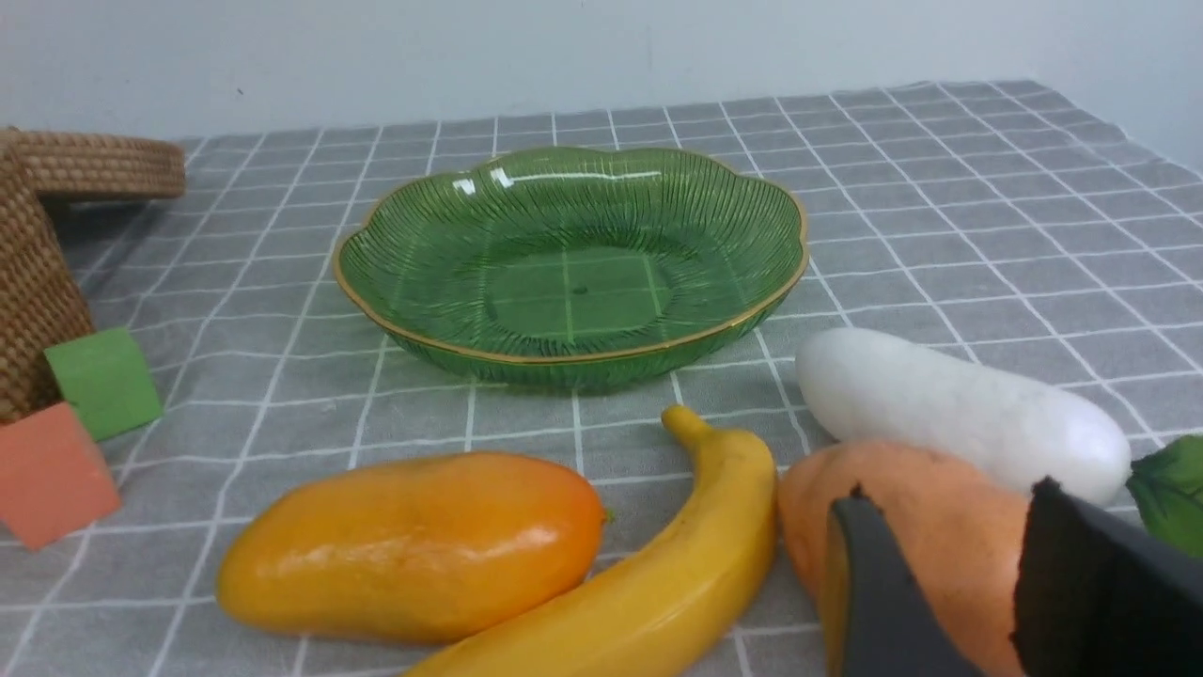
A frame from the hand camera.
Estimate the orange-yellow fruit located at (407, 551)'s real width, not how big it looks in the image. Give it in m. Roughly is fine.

0.06 metres

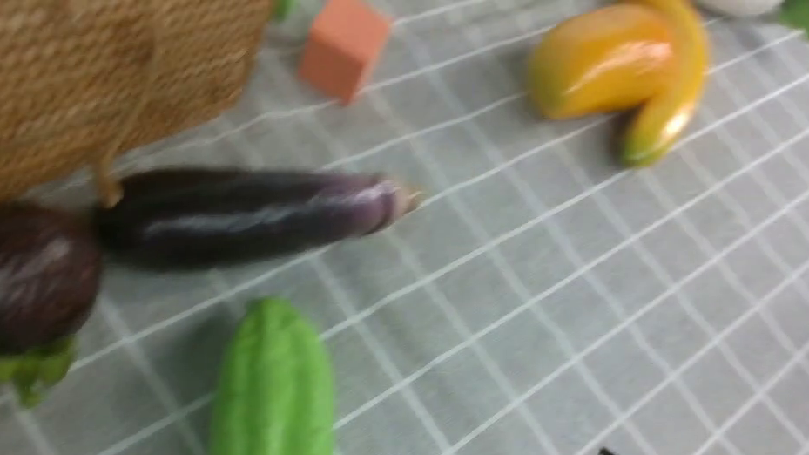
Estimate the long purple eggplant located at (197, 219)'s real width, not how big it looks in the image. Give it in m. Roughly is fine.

0.04 metres

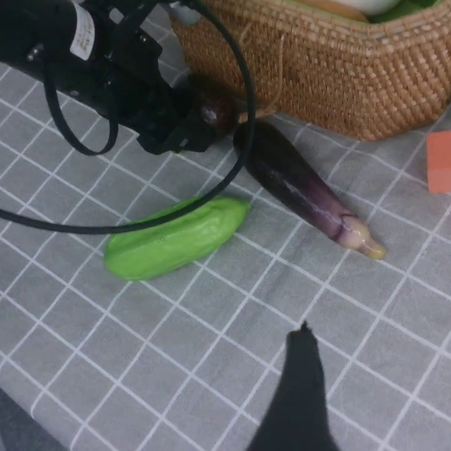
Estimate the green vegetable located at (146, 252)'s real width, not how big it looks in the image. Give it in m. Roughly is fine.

0.04 metres

